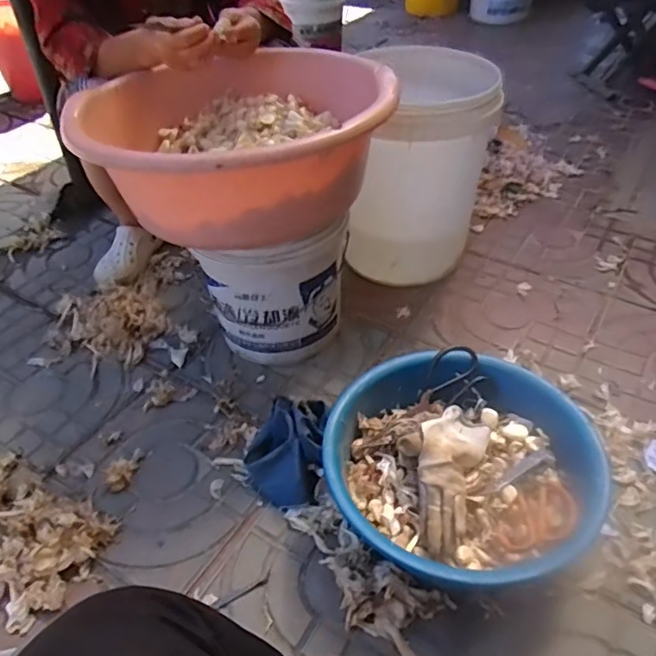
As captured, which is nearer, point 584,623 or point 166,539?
point 584,623

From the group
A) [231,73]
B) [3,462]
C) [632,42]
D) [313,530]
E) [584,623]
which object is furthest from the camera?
[632,42]

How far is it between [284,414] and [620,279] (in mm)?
769

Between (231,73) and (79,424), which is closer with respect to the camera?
(79,424)

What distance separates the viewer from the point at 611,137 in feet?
5.169

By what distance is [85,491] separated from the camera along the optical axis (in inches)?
31.96

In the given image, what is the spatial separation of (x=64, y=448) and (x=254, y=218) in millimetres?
482

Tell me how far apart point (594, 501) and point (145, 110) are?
3.008 ft

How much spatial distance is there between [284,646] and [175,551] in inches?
8.06

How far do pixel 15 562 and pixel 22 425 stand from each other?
272 millimetres

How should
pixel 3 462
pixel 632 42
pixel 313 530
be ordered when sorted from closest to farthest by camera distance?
pixel 313 530
pixel 3 462
pixel 632 42

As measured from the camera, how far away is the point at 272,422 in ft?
2.631

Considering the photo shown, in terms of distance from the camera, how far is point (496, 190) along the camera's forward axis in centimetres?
134.1

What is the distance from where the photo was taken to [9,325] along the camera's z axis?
111.7 centimetres

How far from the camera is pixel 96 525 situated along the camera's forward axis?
0.742 meters

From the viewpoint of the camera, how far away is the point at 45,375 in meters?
1.017

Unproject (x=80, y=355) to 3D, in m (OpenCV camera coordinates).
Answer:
(-0.471, 0.053, 1.047)

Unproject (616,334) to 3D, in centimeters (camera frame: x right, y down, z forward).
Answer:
(52.7, 1.2, 98.9)

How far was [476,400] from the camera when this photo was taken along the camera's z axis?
795 mm

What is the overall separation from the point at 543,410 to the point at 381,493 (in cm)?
25.4

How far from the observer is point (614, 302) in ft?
3.476

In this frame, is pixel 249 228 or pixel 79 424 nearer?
pixel 249 228

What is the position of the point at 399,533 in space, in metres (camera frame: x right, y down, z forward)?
(0.085, 0.247, 0.645)
